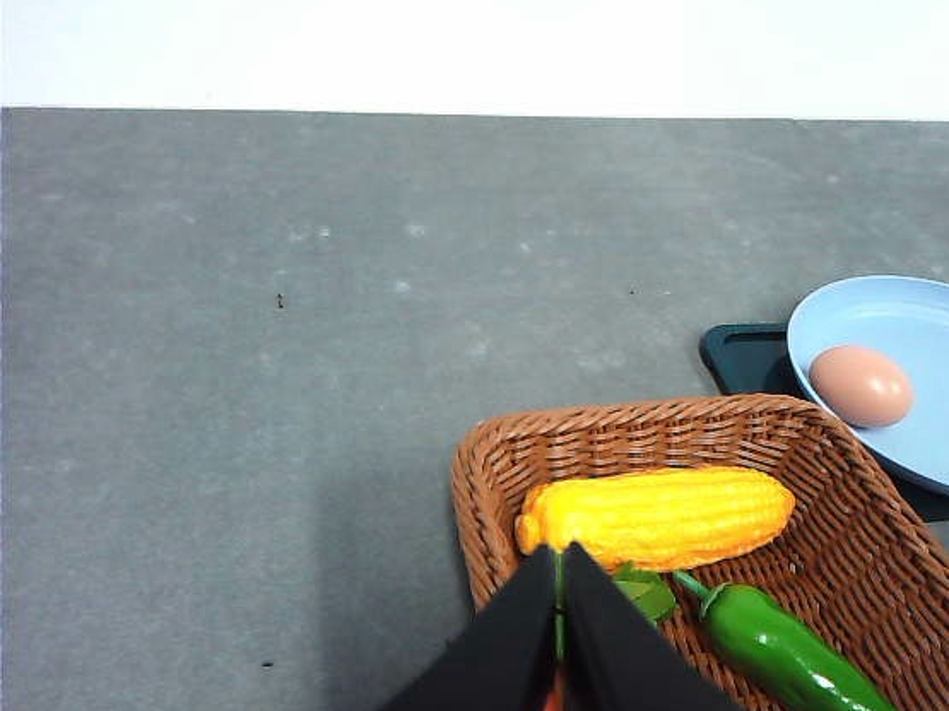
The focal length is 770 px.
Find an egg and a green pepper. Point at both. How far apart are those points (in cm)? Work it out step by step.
Egg: at (860, 383), depth ≈ 45.3 cm
Green pepper: at (761, 640), depth ≈ 31.3 cm
Difference in the image plane ≈ 13.7 cm
Depth difference = 45.3 - 31.3 = 14.0 cm
Straight-line distance = √(difference in the image plane² + depth difference²) = √(13.7² + 14.0²) = 19.6 cm
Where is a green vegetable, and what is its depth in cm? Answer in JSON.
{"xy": [643, 588], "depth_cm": 27.7}
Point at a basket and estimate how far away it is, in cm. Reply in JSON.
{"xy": [857, 564], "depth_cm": 35.5}
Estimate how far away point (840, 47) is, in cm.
80.7
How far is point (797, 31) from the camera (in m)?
0.784
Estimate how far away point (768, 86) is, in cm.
81.7
